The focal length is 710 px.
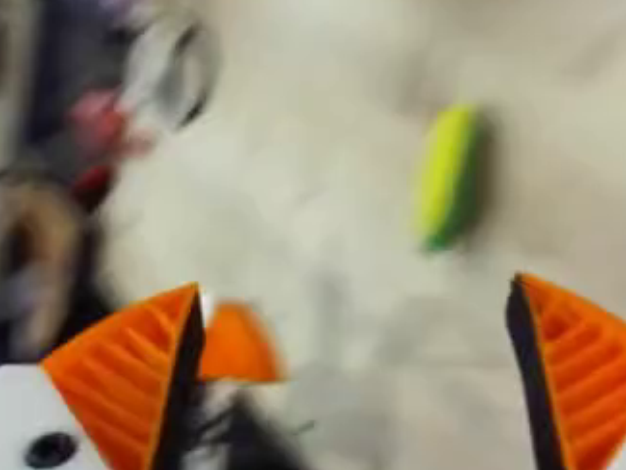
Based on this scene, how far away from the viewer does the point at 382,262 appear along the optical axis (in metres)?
0.519

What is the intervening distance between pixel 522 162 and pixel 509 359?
11.8 centimetres

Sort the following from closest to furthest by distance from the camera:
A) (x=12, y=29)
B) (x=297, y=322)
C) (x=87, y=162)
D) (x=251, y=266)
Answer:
1. (x=297, y=322)
2. (x=251, y=266)
3. (x=87, y=162)
4. (x=12, y=29)

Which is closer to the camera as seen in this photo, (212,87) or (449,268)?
(449,268)

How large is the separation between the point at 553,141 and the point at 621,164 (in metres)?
0.046

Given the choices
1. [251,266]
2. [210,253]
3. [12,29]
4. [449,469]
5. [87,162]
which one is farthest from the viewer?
[12,29]

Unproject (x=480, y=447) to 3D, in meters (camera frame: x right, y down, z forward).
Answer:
(0.104, 0.133, 0.429)

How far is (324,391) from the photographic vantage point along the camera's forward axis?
566 millimetres

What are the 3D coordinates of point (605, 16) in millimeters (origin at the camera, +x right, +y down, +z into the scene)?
(158, -118, 379)

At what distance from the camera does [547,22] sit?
0.411 metres

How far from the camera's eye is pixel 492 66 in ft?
1.459

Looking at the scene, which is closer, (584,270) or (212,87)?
(584,270)

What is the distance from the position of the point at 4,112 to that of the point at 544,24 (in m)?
1.888

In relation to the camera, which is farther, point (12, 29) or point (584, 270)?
point (12, 29)

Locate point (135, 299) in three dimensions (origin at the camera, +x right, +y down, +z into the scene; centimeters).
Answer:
(-22.7, 8.4, 91.2)

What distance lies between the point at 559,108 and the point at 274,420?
1.207ft

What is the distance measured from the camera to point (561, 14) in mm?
402

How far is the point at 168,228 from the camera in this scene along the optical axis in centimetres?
83.5

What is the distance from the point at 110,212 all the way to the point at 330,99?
20.49 inches

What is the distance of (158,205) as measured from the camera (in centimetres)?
86.7

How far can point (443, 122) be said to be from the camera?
443 millimetres

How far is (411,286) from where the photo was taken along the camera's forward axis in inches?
19.35

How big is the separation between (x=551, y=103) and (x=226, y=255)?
1.304 ft
